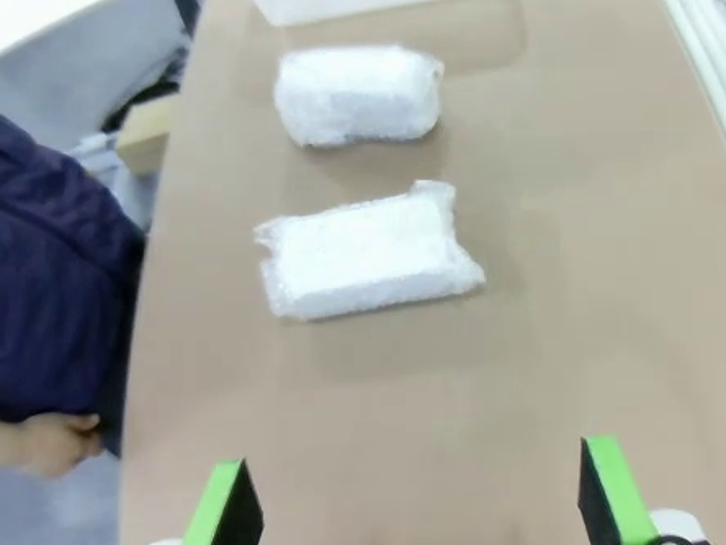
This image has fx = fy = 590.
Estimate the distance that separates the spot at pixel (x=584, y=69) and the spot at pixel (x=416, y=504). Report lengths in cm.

46.0

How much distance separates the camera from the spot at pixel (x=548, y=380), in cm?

44.6

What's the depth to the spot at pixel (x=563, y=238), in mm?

496

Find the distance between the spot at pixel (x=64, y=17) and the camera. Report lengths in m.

0.923

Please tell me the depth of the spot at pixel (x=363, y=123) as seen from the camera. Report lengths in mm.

557

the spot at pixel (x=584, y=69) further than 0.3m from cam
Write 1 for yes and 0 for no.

1

